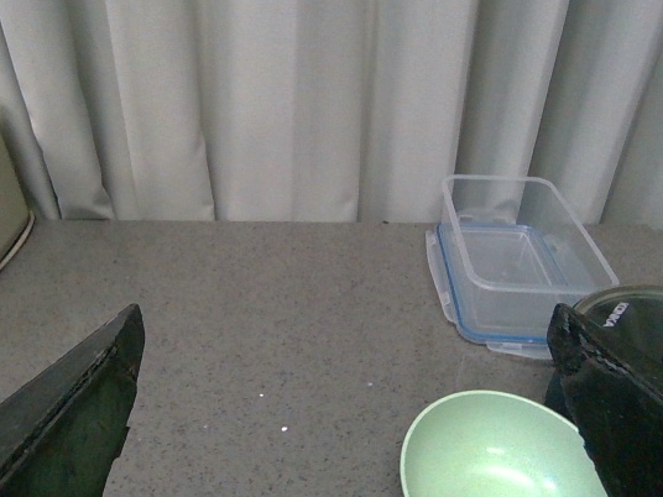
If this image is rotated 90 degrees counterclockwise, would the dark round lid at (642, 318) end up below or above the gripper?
above

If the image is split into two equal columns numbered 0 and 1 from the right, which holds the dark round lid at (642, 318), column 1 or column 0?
column 0

